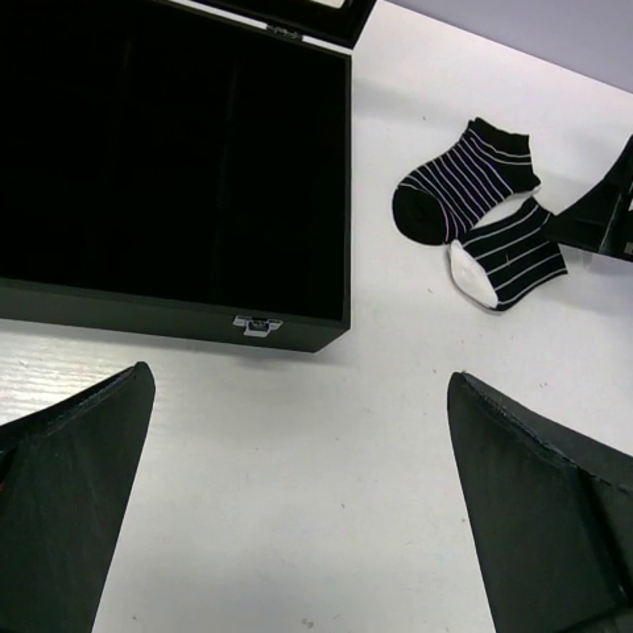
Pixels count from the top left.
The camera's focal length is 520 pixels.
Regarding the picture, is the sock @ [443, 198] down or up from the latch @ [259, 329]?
up
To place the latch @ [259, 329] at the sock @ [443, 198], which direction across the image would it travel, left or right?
right
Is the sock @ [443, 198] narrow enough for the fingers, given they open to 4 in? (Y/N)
Y
